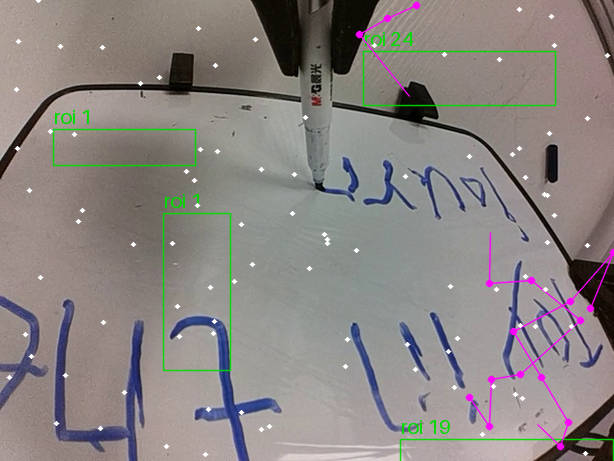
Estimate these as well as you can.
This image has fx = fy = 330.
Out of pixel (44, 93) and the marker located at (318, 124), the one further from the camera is pixel (44, 93).
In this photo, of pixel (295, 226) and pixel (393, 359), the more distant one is pixel (295, 226).
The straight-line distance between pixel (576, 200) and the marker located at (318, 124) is 42.9 cm.
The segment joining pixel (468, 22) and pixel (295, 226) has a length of 22.4 cm.
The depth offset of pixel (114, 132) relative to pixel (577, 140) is -16.7 cm.
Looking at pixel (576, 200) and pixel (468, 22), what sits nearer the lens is pixel (468, 22).
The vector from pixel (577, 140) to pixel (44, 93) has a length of 51.5 cm.
